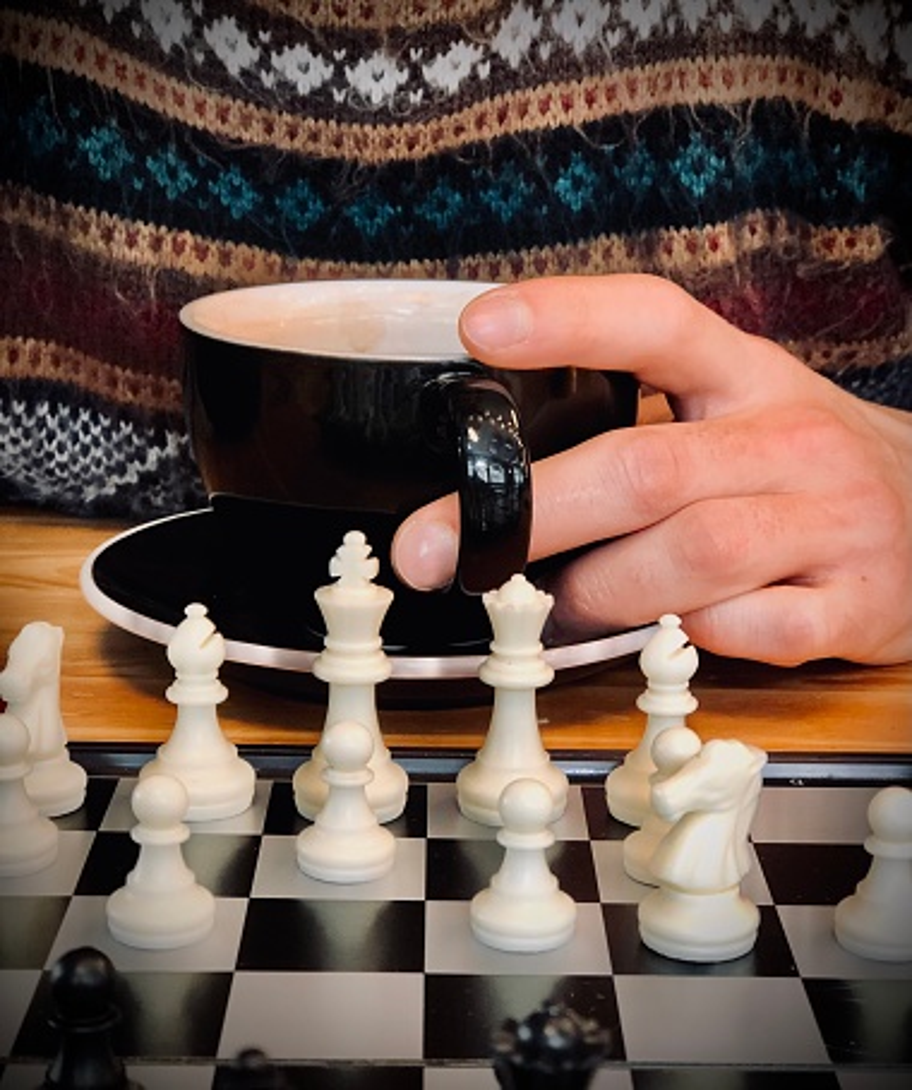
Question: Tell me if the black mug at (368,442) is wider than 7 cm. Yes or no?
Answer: yes

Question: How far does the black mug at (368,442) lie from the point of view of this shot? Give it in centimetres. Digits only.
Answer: 63.2

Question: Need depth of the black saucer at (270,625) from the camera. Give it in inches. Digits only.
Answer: 25.7

